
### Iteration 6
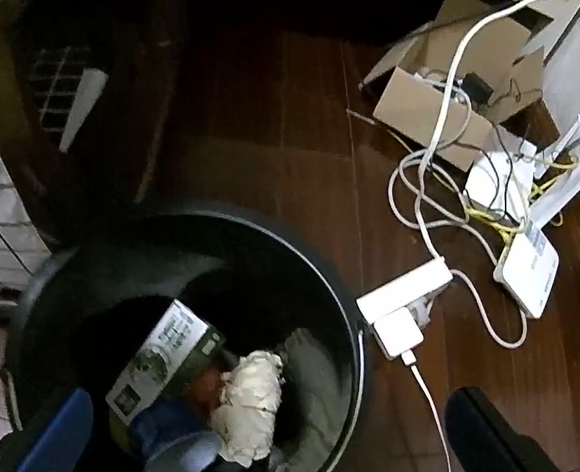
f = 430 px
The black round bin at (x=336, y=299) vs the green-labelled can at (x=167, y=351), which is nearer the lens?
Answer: The black round bin
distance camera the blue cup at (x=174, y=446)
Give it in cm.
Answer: 34.4 cm

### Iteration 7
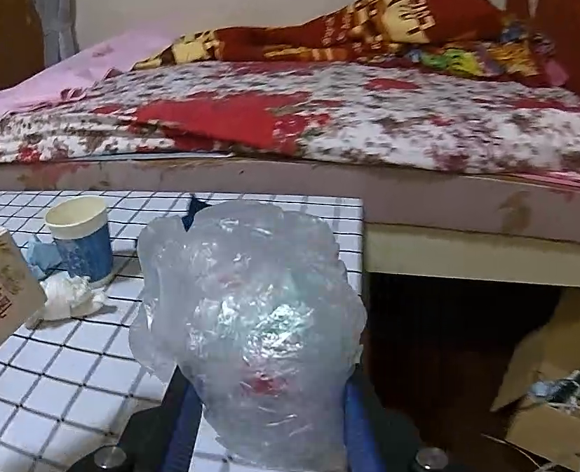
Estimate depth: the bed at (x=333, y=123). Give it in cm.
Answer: 66.5 cm
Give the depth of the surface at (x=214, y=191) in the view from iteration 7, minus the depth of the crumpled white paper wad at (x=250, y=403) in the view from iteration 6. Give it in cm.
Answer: 30.3 cm
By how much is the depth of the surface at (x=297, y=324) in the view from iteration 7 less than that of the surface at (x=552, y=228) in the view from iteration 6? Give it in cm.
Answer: 60.2 cm
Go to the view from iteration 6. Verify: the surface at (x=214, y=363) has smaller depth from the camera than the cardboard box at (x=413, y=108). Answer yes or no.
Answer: Yes
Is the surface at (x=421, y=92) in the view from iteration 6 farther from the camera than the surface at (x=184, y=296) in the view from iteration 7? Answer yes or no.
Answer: Yes
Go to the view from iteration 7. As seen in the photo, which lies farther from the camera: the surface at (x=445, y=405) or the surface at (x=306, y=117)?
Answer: The surface at (x=445, y=405)
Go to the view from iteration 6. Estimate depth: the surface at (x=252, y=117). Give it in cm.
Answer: 71.2 cm
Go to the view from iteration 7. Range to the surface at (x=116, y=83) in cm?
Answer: 111.5 cm
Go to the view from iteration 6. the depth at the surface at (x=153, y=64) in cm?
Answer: 61.7 cm
